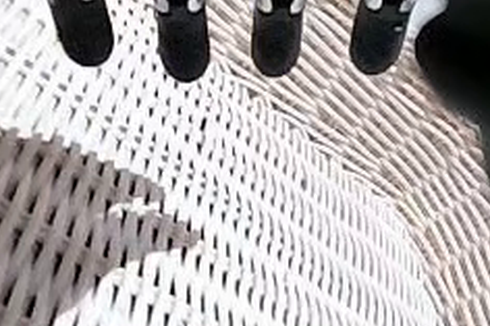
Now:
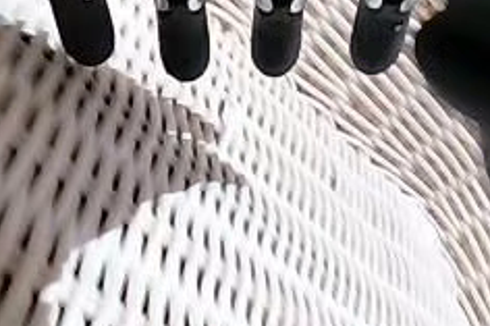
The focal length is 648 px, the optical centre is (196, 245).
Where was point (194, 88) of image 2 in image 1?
[181, 110]
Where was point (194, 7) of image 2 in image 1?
on the gripper
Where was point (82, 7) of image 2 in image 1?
on the gripper
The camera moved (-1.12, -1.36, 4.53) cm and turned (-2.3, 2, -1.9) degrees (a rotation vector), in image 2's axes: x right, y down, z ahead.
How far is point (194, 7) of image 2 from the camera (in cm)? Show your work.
Same point in image 1: it moves with the camera, so can't triangulate
Depth by eye ≈ 13.5 cm
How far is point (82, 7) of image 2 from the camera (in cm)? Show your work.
Same point in image 1: it moves with the camera, so can't triangulate
Depth by eye ≈ 12.7 cm
